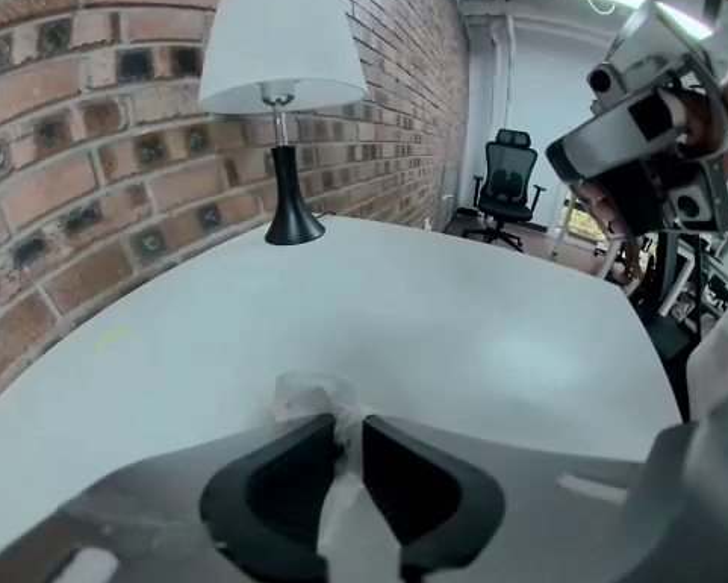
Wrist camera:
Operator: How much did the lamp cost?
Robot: The photo gives no way to tell what the lamp cost.
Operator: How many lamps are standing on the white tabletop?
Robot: Just one
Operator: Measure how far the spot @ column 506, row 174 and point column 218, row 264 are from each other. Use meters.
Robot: 2.584 meters
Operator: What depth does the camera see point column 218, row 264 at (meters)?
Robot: 0.276 meters
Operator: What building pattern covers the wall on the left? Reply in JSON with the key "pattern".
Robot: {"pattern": "brick"}
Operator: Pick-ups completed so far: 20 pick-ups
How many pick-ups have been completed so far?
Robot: So far, 20 pick-ups have been completed.
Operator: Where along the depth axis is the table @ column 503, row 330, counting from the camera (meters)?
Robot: 0.179 meters
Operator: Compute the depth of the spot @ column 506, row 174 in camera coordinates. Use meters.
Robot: 1.965 meters
